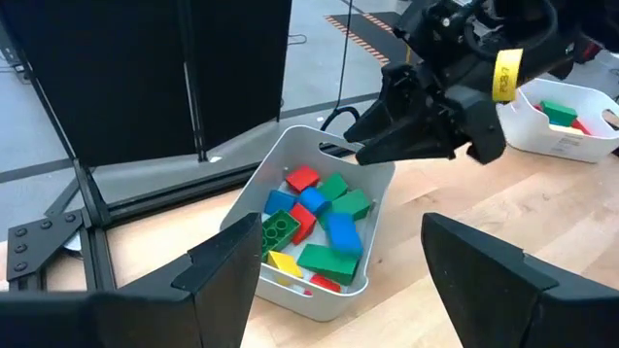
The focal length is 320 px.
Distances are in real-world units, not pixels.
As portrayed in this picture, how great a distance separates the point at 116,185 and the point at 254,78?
2.706ft

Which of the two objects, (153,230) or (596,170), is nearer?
(153,230)

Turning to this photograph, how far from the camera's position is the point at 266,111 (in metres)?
1.82

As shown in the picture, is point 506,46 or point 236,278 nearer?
point 236,278

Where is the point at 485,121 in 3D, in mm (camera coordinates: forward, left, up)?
(216, -122, 37)

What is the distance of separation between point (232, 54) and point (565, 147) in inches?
50.22

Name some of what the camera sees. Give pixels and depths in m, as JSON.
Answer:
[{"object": "bin", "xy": [319, 300], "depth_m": 0.275}]

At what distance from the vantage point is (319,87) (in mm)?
2324

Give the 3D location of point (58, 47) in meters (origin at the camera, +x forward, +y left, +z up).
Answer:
(1.136, 0.907, 0.458)

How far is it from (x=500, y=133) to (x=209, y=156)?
5.162 ft

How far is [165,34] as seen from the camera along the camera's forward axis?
1.20 meters

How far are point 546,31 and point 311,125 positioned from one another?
1.75 metres

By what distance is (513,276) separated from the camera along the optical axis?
0.207 ft

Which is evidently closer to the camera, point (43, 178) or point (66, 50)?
point (66, 50)

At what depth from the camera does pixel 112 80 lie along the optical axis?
1.26 metres

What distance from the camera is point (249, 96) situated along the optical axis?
1646 millimetres

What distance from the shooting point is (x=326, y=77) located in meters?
2.44

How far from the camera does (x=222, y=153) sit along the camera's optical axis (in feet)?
5.51
